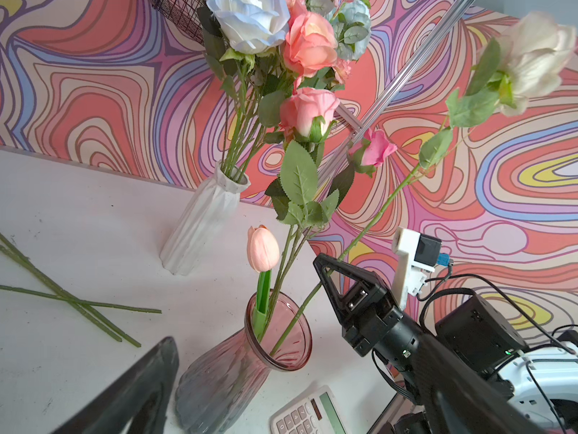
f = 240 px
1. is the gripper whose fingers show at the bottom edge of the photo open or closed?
it's open
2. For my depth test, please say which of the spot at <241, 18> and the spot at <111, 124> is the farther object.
The spot at <111, 124> sits farther back.
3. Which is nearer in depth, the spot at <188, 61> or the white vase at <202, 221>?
It's the white vase at <202, 221>.
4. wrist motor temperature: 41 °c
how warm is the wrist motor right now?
the wrist motor is at 41 °c.
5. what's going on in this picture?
there are flowers in two vases on a white table, with a black robot gripper next to them, a calculator and some loose green stems, and a colorful swirly pattern behind.
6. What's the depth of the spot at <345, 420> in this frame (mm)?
The camera is 484 millimetres from the spot at <345, 420>.
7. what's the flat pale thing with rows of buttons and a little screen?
a calculator
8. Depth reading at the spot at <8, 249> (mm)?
Approximately 370 millimetres.
